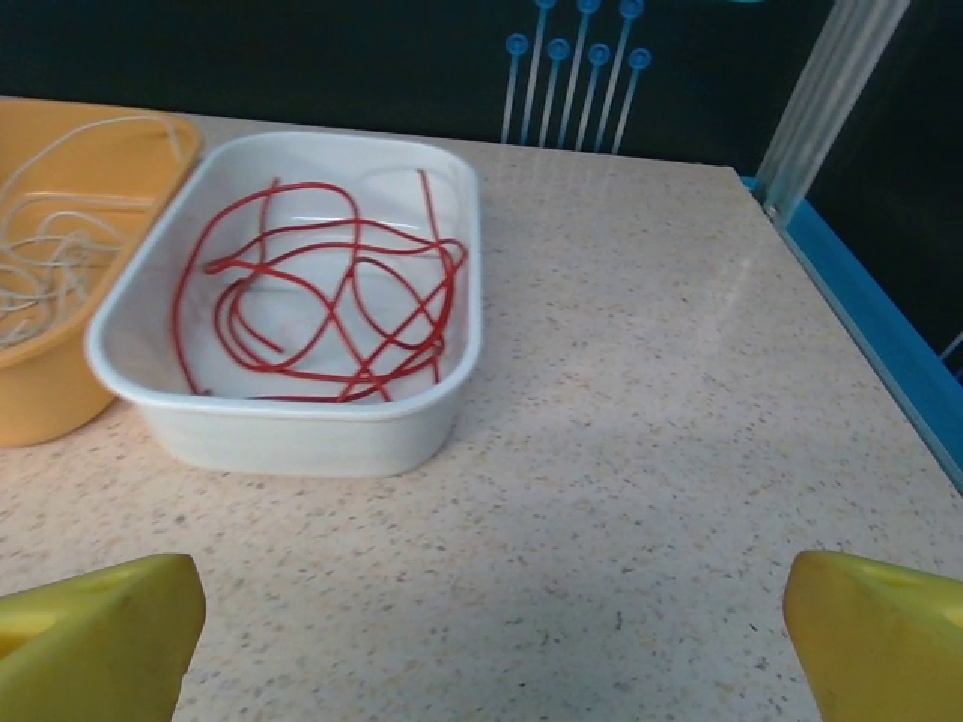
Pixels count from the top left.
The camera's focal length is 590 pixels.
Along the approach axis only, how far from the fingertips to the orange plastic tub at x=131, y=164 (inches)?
Approx. 13.6 in.
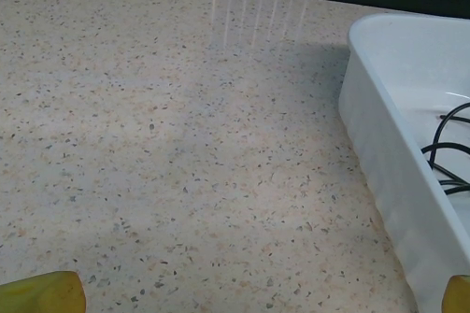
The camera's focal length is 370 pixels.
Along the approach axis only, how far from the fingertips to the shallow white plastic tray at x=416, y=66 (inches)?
Approx. 9.1 in.
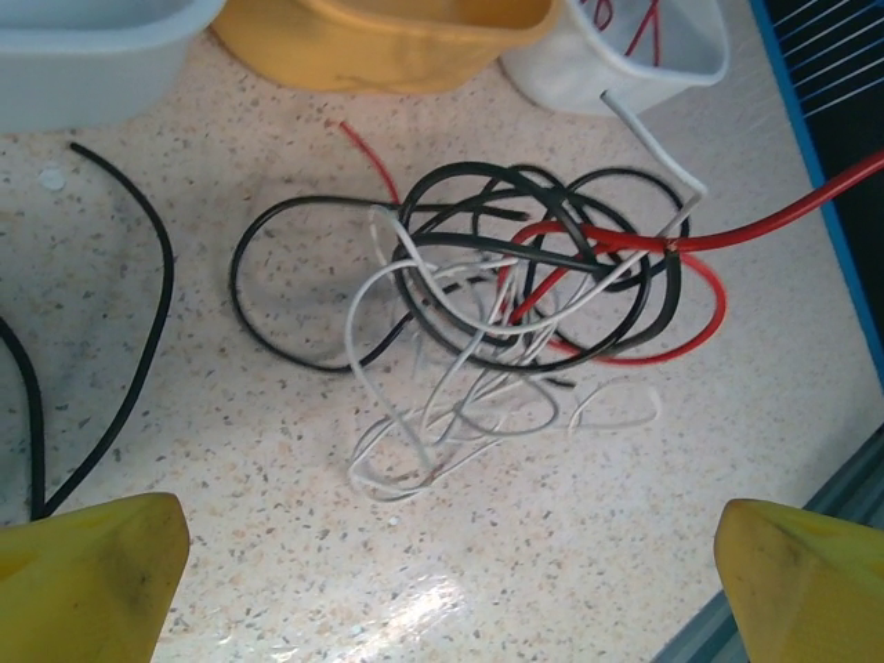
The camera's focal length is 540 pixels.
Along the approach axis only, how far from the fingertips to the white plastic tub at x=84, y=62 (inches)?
Approx. 3.2 in.
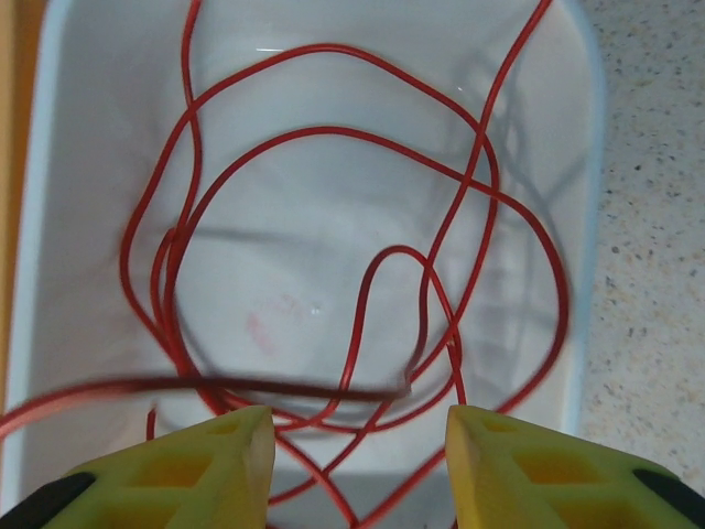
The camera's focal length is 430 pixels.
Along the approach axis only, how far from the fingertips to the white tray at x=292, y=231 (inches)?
Approx. 4.1 in.
